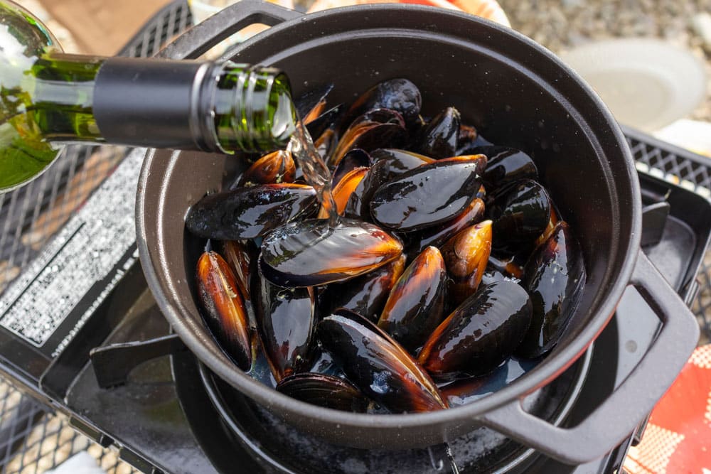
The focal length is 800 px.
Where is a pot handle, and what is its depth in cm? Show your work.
Location: (625, 395)
Opposite edges: (544, 453), (689, 310)
Span in pixels = √((689 - 544)² + (453 - 310)²) = 204 px
Real span ≈ 7.6 cm
Depth = focal length · real span / span in pixels = 800 · 7.6 / 204 = 29.8 cm
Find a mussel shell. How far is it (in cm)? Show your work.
Location: (325, 251)
Opposite edges: (259, 260), (402, 244)
Span in pixels = √((402 - 259)² + (260 - 244)²) = 144 px
Real span ≈ 6.7 cm
Depth = focal length · real span / span in pixels = 800 · 6.7 / 144 = 37.2 cm
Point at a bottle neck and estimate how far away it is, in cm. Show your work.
Location: (162, 104)
Opposite edges: (32, 93), (294, 112)
Span in pixels = √((294 - 32)² + (112 - 93)²) = 263 px
Real span ≈ 9.8 cm
Depth = focal length · real span / span in pixels = 800 · 9.8 / 263 = 29.8 cm
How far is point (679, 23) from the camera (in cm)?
86.7
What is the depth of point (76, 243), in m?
0.45
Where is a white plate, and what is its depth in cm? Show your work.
Location: (642, 79)
Opposite edges: (561, 55), (704, 97)
Span in pixels = √((704 - 561)² + (97 - 55)²) = 149 px
Real span ≈ 12.8 cm
Depth = focal length · real span / span in pixels = 800 · 12.8 / 149 = 68.7 cm
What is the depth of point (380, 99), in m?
0.43
